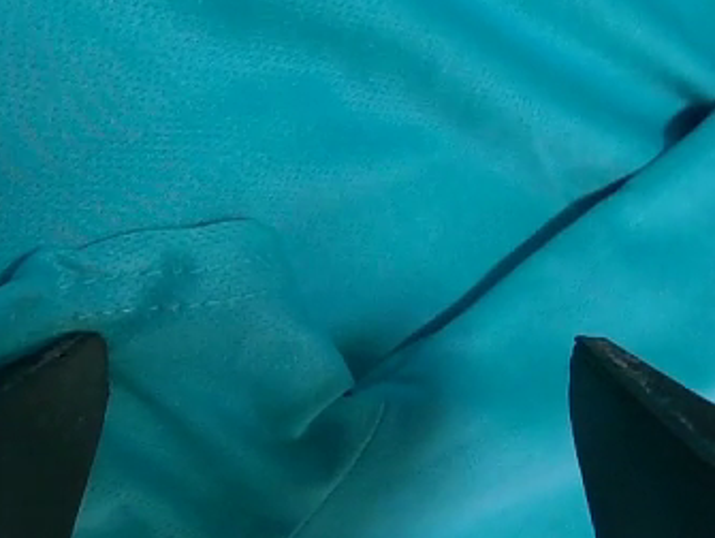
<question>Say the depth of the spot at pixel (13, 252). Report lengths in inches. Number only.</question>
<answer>5.8</answer>
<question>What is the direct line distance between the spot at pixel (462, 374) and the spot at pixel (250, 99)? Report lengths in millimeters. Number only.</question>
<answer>88</answer>
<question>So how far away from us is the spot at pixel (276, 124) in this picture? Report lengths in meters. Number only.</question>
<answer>0.172</answer>
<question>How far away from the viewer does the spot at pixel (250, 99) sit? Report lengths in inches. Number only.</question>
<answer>6.6</answer>
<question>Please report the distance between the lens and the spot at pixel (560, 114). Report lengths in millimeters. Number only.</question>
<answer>216</answer>
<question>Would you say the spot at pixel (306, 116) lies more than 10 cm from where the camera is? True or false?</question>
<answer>true</answer>
